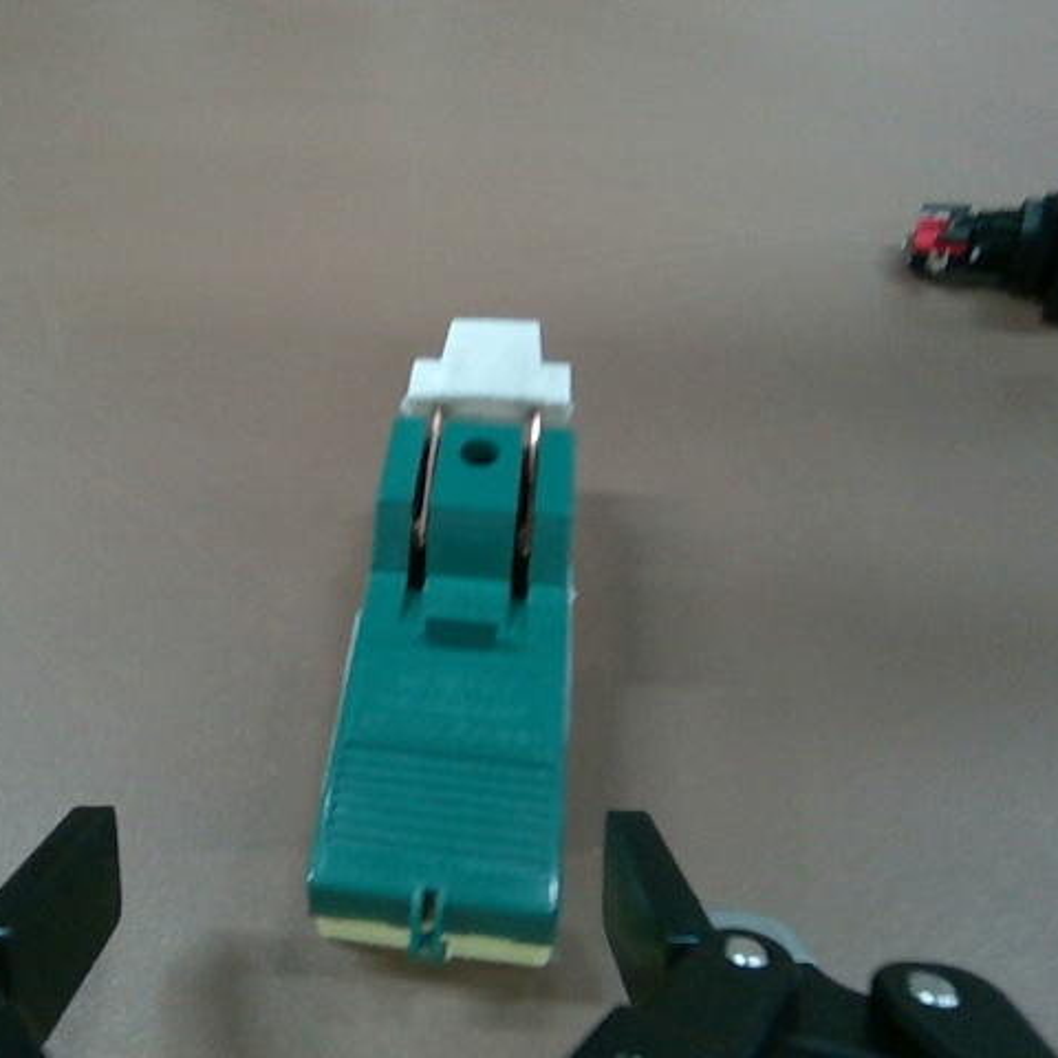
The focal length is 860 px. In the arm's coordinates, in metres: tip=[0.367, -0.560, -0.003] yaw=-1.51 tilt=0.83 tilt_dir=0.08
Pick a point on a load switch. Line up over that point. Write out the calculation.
Load switch: pixel (463, 706)
Spot straight below the gripper: (361, 861)
Gap right in the picture ≈ 0.020 m
Gap up in the picture ≈ 0.021 m
Picture right, in the arm's axes = (cos(yaw), sin(yaw)) = (cos(-1.51), sin(-1.51)) = (0.061, -0.998)
Picture up, in the arm's axes = (-sin(yaw), cos(yaw)) = (0.998, 0.061)
Move = gap right × picture right + gap up × picture up = 0.020 × (0.061, -0.998) + 0.021 × (0.998, 0.061) = (0.022, -0.019) m
New position = tip + move = (0.367, -0.560) + (0.022, -0.019) = (0.389, -0.579) m
Distance to move = √(0.022² + (-0.019)²) = 0.029 m
Lined up before the move (within 0.02 m)? 0.029 ≥ 0.02, so no
